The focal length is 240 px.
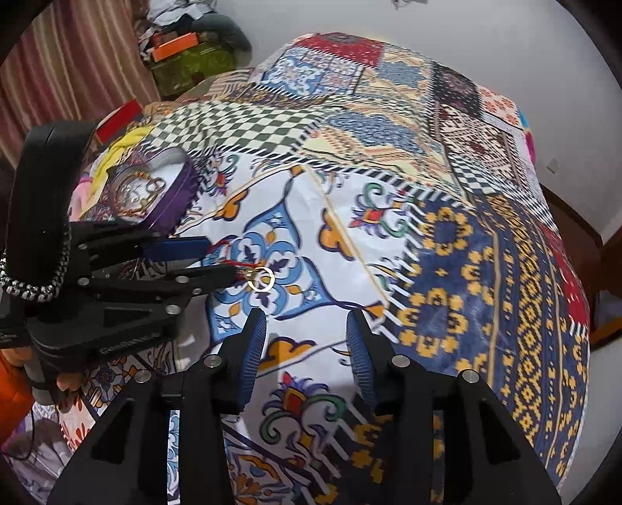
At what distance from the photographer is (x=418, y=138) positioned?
0.919 feet

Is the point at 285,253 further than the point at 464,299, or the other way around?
the point at 285,253

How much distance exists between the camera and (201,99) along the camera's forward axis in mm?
792

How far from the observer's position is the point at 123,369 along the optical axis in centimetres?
13.1

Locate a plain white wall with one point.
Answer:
(446, 35)

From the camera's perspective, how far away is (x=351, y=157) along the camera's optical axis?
7.95 inches

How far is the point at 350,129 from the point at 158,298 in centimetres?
24.1

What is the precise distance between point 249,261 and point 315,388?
10.4 centimetres

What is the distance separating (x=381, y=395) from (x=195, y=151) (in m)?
0.294

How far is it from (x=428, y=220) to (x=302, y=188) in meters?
0.101

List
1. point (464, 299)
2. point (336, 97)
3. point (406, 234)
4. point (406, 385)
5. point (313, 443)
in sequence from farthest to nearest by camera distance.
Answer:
point (336, 97) → point (406, 234) → point (464, 299) → point (313, 443) → point (406, 385)

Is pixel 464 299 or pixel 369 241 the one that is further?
pixel 369 241

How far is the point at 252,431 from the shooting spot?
0.103 m

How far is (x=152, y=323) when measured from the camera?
0.089m

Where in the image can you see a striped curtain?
[78,65]

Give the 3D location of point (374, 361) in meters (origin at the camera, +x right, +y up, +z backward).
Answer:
(0.026, -0.038, -0.078)

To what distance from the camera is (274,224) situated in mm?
181

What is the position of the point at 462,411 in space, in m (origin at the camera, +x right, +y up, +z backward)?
(0.048, -0.047, -0.049)

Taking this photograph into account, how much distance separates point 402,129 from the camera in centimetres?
27.0
